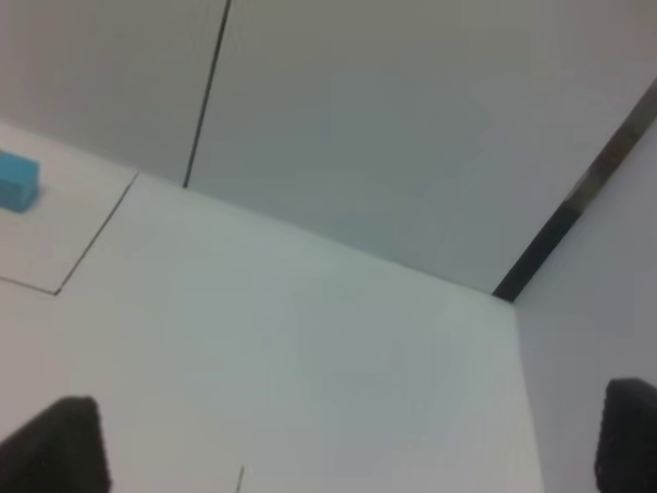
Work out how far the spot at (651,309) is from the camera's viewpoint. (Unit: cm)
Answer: 56.4 centimetres
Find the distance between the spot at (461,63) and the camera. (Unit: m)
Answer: 0.636 metres
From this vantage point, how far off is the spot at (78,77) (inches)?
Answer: 27.2 inches
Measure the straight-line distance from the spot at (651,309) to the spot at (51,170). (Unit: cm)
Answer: 59.8 centimetres
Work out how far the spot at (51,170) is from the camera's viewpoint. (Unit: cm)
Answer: 70.8 centimetres
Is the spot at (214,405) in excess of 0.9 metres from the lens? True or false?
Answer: False
